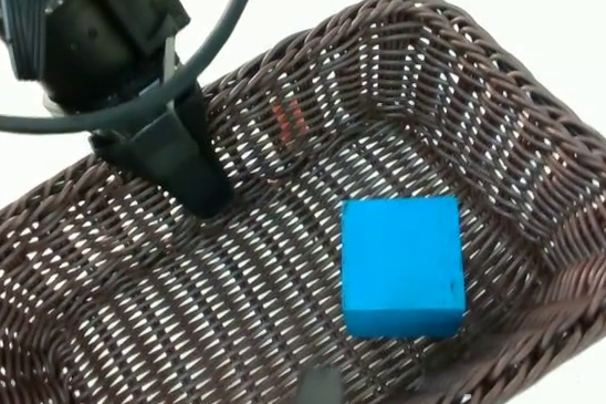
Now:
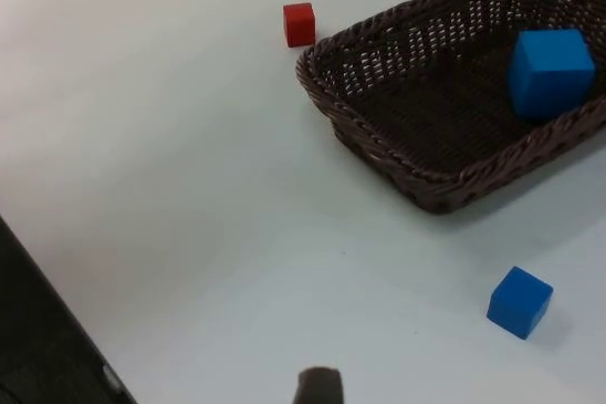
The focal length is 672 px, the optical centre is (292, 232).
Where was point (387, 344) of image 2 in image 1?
out of view
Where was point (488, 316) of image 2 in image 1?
out of view
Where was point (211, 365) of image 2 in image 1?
out of view
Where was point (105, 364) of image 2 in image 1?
out of view
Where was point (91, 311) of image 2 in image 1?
out of view
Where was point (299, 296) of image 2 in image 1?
out of view
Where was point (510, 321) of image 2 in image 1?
out of view
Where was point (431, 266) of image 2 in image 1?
out of view
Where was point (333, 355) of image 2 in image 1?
out of view
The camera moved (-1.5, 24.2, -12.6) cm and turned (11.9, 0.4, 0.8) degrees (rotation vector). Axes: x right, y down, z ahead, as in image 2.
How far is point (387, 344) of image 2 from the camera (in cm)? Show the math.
Same point in image 1: out of view, so can't triangulate
Estimated depth ~ 44.5 cm
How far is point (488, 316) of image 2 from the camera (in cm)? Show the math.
Same point in image 1: out of view, so can't triangulate
Estimated depth ~ 45.1 cm
